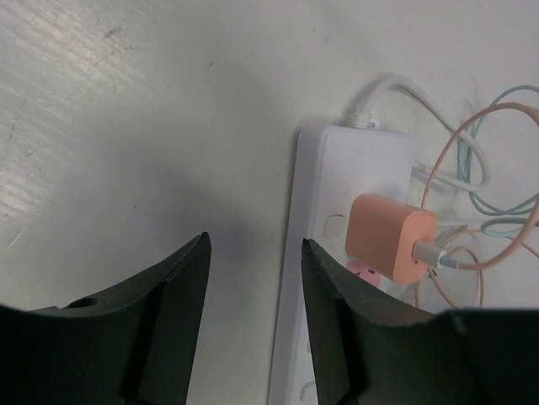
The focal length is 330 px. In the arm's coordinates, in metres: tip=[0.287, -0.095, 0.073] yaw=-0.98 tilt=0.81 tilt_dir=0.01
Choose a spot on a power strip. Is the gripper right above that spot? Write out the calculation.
Power strip: at (343, 164)
Where the gripper would land: (208, 213)
Error right in the picture ~ 0.072 m
Error up in the picture ~ 0.030 m
Picture right, in the arm's axes = (cos(yaw), sin(yaw)) = (cos(-0.98), sin(-0.98)) = (0.557, -0.830)
Picture up, in the arm's axes = (-sin(yaw), cos(yaw)) = (0.830, 0.557)
Move = error right * picture right + error up * picture up = 0.072 * (0.557, -0.830) + 0.030 * (0.830, 0.557) = (0.065, -0.043) m
Goal = tip + move = (0.287, -0.095) + (0.065, -0.043) = (0.352, -0.138) m
Distance to move = sqrt(0.065**2 + (-0.043)**2) = 0.078 m
Lined up (within 0.02 m)? 0.078 >= 0.02, so no
